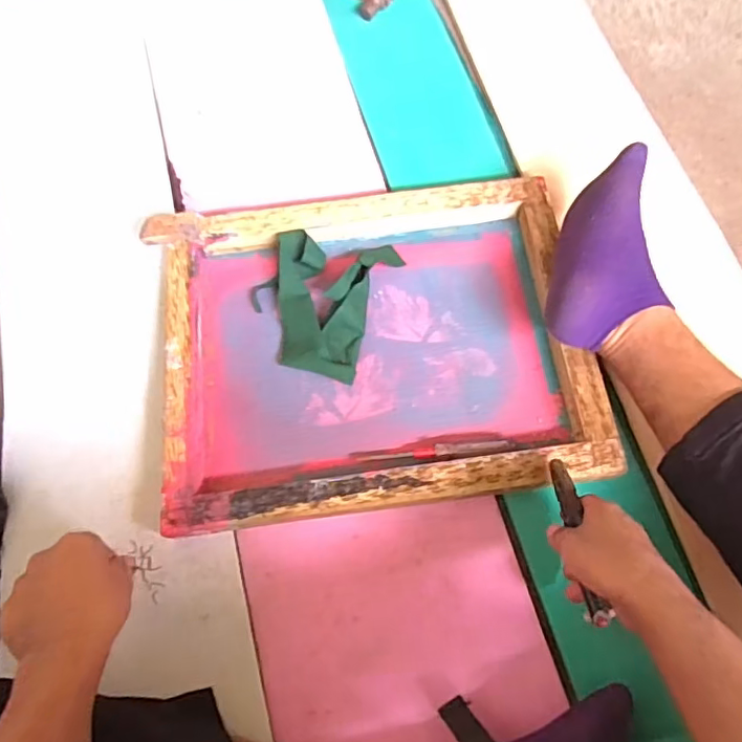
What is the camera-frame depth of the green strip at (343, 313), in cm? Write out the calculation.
Edge pixels: (388, 245), (330, 379)
Real span across the line of sight ≈ 17.4 cm
Span in the image = √((388 − 330)² + (379 − 245)²) = 146 px
Focal length ≈ 590 px
Depth = focal length × real span ÷ span in the image = 590 × 17.4 ÷ 146 = 70.3 cm
